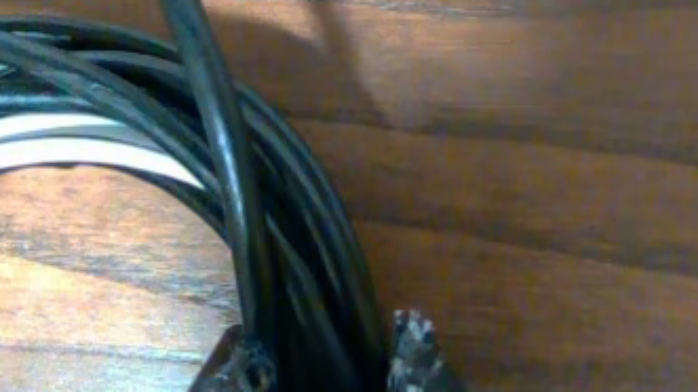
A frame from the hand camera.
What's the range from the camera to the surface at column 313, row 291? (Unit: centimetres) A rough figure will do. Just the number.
8
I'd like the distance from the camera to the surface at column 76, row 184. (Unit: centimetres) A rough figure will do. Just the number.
11
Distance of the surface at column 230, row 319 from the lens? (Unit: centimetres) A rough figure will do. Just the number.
11
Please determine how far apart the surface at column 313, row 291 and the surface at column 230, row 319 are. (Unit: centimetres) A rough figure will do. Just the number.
3
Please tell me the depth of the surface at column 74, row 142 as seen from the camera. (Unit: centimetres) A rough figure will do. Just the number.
9
